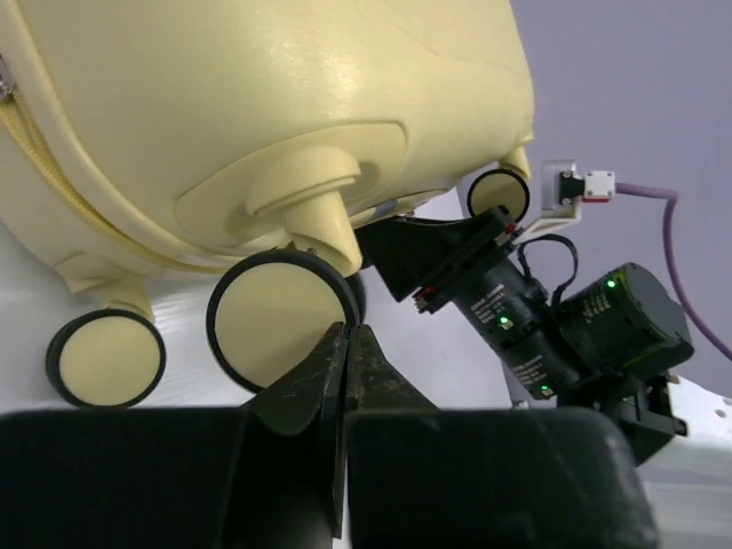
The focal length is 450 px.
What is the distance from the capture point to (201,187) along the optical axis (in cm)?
15.2

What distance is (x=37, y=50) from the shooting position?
0.144 m

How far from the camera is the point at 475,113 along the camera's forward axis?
23.4 centimetres

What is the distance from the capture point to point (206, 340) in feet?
1.098

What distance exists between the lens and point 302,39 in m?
0.139

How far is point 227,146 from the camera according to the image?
0.140 metres

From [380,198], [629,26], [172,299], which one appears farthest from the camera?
[629,26]

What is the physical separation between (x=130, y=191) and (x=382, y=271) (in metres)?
0.209

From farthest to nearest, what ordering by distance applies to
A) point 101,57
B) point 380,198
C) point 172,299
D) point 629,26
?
point 629,26, point 172,299, point 380,198, point 101,57

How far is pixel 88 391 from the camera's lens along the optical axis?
23.7 cm

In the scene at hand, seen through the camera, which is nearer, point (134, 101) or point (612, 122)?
point (134, 101)

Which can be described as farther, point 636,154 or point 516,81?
point 636,154

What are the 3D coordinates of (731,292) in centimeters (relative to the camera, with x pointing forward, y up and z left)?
(63.0, -1.0, -52.4)

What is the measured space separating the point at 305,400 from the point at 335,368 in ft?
0.066

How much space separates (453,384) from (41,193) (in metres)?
0.176

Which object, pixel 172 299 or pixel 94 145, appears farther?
pixel 172 299

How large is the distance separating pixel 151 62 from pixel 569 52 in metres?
0.775

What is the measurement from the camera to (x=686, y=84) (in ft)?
2.089

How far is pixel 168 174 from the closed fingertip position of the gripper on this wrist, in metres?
0.081

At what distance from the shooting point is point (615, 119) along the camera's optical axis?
2.269 feet

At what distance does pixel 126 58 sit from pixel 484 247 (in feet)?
0.746

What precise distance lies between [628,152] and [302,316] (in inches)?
28.39

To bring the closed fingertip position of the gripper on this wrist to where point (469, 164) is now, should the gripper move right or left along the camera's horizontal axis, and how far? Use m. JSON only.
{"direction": "right", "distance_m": 0.068}

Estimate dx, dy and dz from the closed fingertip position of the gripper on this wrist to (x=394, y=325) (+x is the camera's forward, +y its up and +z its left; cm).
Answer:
(37.9, -3.2, -3.9)

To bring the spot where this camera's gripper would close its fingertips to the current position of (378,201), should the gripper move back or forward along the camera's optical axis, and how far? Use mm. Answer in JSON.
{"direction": "forward", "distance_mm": 83}

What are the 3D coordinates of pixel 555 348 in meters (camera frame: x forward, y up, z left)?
(0.308, -0.044, -0.131)

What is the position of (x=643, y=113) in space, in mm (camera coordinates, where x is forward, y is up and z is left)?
(670, 261, -423)
